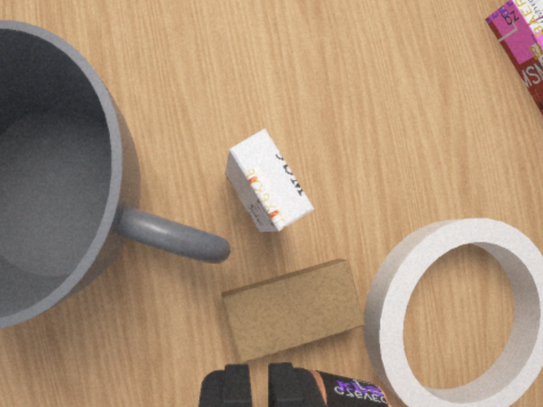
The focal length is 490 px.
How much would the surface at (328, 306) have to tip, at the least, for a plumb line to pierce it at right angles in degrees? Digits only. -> 0
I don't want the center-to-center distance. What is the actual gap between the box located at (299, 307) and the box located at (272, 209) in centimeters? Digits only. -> 2.2
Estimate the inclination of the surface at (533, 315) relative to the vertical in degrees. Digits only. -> 0
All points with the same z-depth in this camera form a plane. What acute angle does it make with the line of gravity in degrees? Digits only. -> 82
